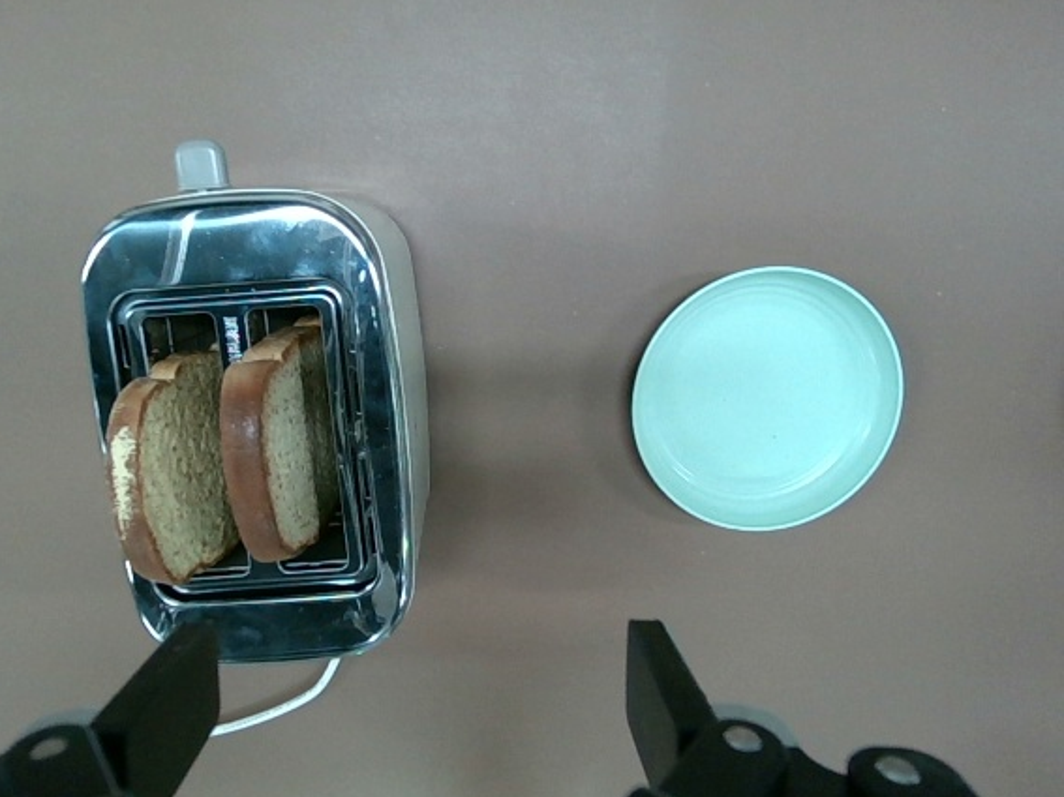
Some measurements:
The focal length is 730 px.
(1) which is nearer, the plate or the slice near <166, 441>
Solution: the slice
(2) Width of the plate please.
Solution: 0.198m
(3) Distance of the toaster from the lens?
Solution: 0.345m
